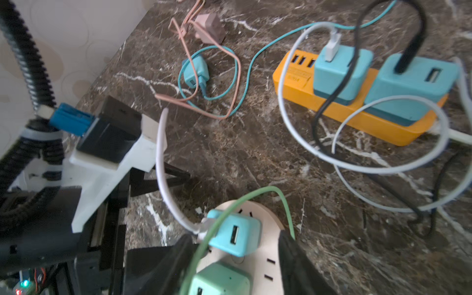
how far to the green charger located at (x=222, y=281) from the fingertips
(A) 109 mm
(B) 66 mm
(B)

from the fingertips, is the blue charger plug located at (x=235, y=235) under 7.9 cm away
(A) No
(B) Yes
(B)

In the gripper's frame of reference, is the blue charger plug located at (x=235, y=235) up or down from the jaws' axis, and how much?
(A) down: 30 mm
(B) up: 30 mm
(A)

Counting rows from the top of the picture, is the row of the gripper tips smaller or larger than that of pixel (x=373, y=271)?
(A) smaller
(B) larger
(A)

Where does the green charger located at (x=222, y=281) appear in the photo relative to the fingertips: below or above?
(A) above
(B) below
(B)

